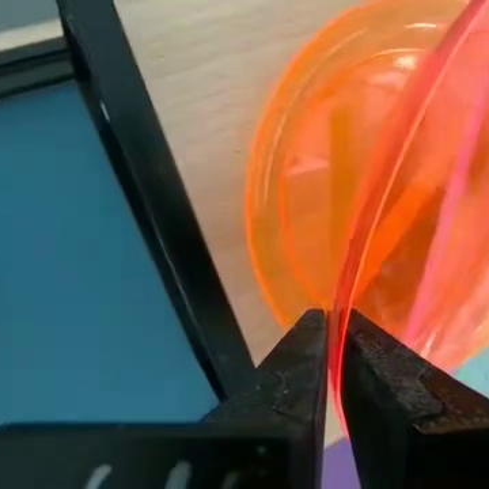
[INFO] L/R offset to the orange translucent plate located at x=309, y=177: Left: 0.6cm.
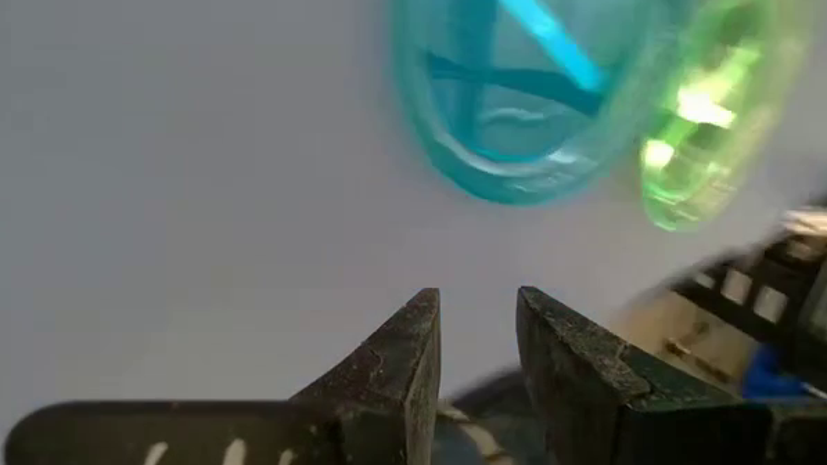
[INFO] L/R offset to the blue plate located at x=522, y=96: Right: 2.6cm.
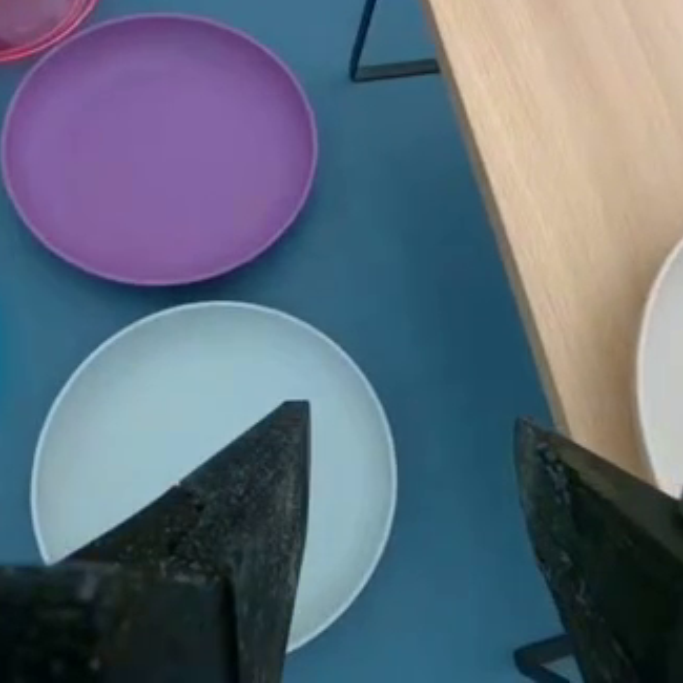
[INFO] L/R offset to the purple plate located at x=160, y=148: Left: 12.7cm.
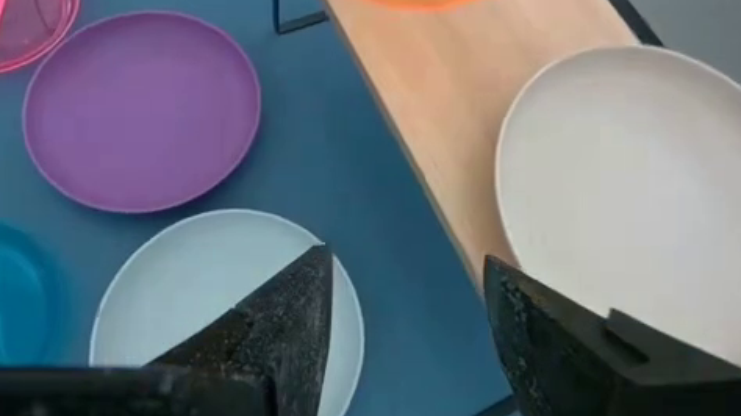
[INFO] L/R offset to the beige plate located at x=665, y=190: Right: 18.6cm.
